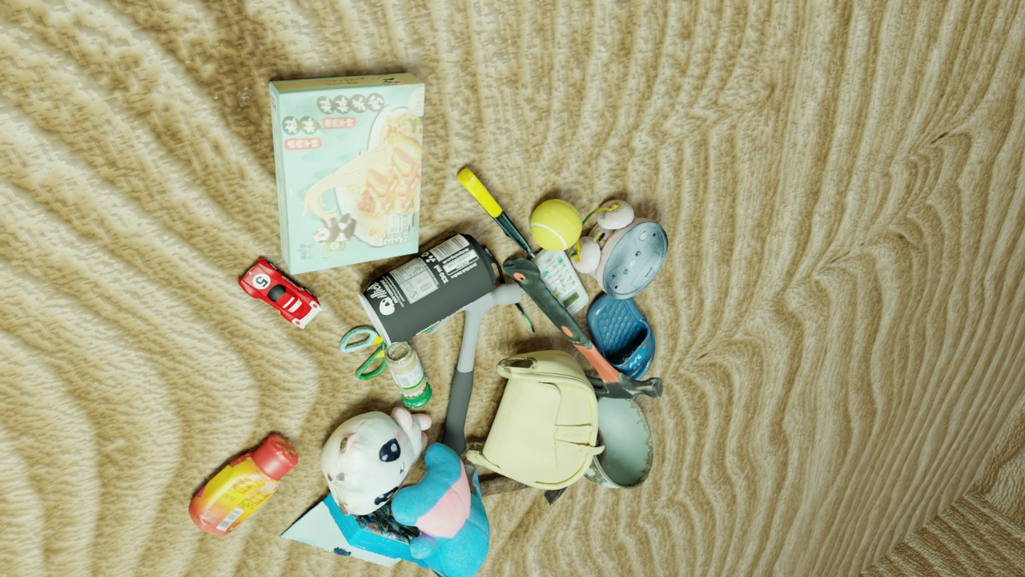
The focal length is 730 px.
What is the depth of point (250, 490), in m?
0.867
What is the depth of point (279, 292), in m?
0.777
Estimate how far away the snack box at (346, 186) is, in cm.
74.6
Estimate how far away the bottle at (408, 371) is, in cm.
93.0
